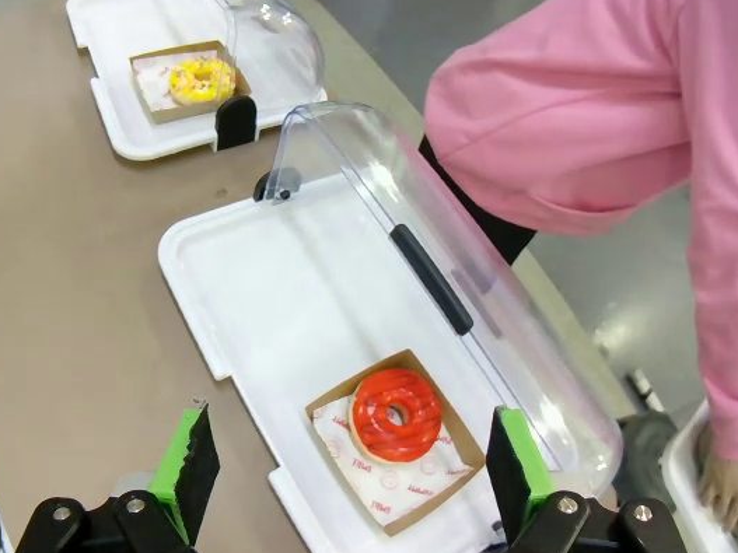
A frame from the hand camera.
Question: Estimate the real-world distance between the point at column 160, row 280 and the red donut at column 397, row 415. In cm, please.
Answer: 28.1

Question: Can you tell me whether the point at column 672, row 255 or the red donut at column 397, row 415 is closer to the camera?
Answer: red donut at column 397, row 415

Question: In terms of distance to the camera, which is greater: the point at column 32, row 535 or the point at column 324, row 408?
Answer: point at column 324, row 408

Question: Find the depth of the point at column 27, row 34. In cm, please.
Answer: 64.5

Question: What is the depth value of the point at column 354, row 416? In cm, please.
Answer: 45.9

